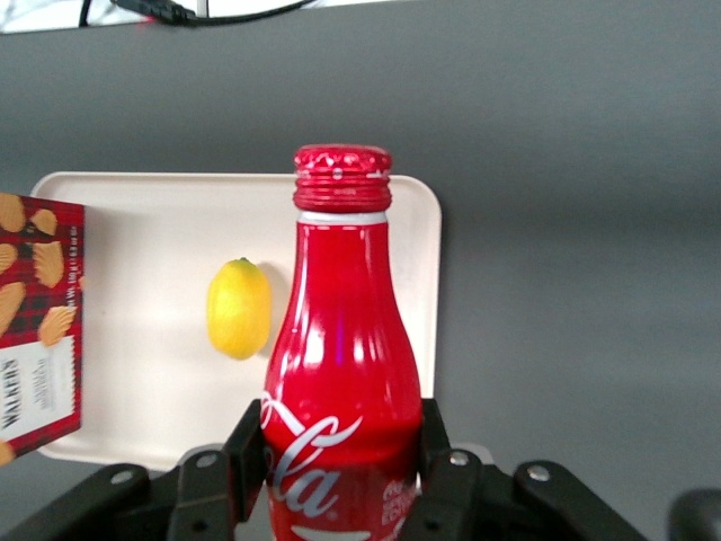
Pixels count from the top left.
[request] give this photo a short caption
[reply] coke bottle at the gripper, lemon on tray
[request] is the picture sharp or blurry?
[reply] mostly sharp, a bit grainy
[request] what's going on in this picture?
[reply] a red coca-cola bottle stands between black gripper fingers, with a cream tray holding a yellow lemon behind it and a red cookie box on the left, all on a gray surface.
[request] Ranking pixel (x=694, y=475) and the coke bottle at (x=338, y=383) by distance from the camera, which comes out farther?
[reply] pixel (x=694, y=475)
